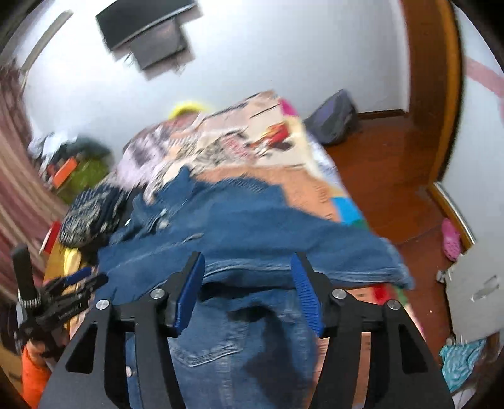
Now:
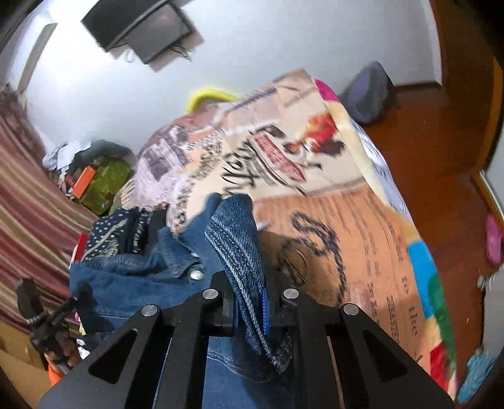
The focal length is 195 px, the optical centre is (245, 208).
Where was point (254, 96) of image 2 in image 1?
[228, 108]
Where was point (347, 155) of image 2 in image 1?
[294, 150]
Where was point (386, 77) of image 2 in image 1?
[350, 103]
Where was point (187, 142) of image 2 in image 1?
[169, 139]
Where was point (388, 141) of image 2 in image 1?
[347, 159]
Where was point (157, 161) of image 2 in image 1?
[141, 152]
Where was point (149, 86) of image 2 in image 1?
[139, 92]
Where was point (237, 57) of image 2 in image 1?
[221, 77]
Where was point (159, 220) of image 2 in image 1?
[138, 194]
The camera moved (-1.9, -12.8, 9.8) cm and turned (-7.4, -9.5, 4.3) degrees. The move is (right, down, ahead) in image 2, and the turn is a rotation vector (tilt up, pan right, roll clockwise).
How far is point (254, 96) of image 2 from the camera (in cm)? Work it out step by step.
In image 1: (228, 108)
Lens distortion: too large to triangulate
Depth: about 58.4 cm
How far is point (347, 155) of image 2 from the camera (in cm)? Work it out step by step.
In image 1: (294, 150)
Lens distortion: too large to triangulate
Depth: about 39.1 cm
